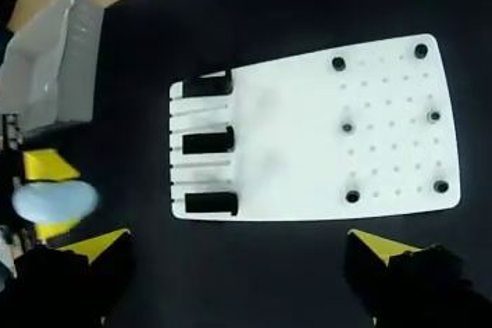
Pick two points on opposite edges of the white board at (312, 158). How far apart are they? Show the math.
Actual span ~ 16.0 cm
Edge pixels: (301, 54), (319, 220)
Span in pixels = sqrt((319 - 301)**2 + (220 - 54)**2) = 167 px
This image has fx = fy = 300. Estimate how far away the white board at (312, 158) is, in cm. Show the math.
Depth = focal length * actual span / span in pixels = 300 * 16.0 / 167 = 28.7 cm
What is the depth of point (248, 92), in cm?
30.2
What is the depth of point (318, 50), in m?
0.28
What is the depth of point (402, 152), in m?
0.23
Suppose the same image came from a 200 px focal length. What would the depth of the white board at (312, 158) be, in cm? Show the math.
Depth = focal length * actual span / span in pixels = 200 * 16.0 / 167 = 19.2 cm
